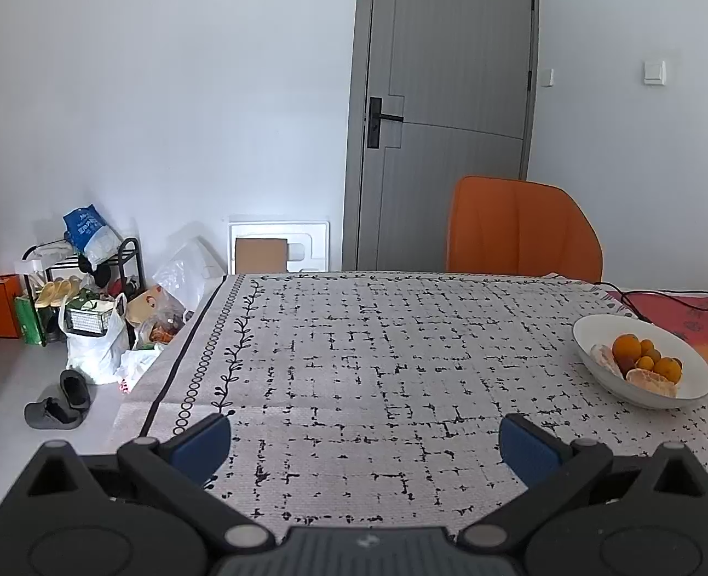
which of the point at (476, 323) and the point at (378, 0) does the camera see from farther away It would be the point at (378, 0).
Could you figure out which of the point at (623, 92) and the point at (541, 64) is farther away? The point at (541, 64).
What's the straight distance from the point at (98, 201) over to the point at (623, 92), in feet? Approximately 7.6 feet.
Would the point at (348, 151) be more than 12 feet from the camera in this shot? no
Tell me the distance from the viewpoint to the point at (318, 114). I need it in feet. Close to 5.6 feet.
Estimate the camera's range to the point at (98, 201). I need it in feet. 5.6 feet from the camera.
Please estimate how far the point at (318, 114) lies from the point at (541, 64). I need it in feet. They're about 3.6 feet apart.
